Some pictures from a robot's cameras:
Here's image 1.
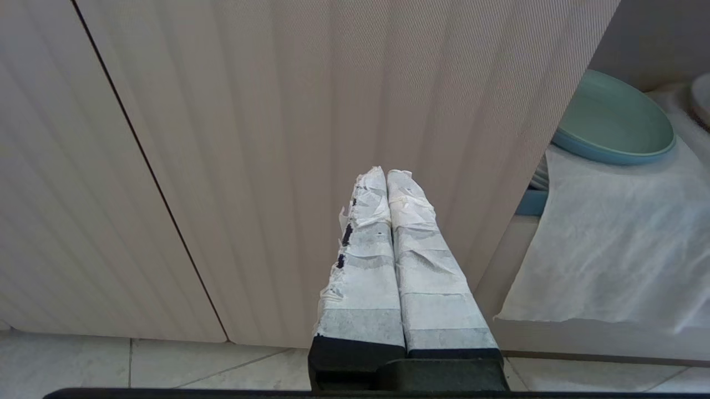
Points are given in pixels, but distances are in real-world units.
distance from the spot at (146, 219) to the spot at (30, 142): 13.3 cm
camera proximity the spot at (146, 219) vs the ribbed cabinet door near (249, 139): the ribbed cabinet door near (249, 139)
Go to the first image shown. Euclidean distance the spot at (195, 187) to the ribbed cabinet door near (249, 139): 9.8 cm
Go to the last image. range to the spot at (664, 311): 54.6 cm
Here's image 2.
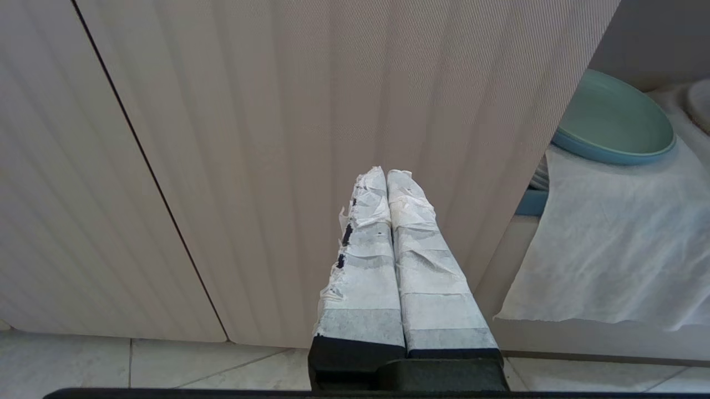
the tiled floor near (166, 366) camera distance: 66.7 cm
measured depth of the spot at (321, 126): 33.7 cm
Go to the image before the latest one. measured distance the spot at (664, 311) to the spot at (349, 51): 61.0 cm
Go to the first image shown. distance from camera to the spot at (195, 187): 39.8 cm
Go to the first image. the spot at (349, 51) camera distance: 28.7 cm
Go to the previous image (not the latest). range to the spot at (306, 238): 45.0 cm
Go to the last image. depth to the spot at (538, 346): 65.8 cm
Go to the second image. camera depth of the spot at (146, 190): 40.4 cm
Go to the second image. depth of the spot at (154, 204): 41.9 cm
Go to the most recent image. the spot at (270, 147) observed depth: 35.5 cm
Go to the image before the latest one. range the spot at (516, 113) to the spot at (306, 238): 27.0 cm
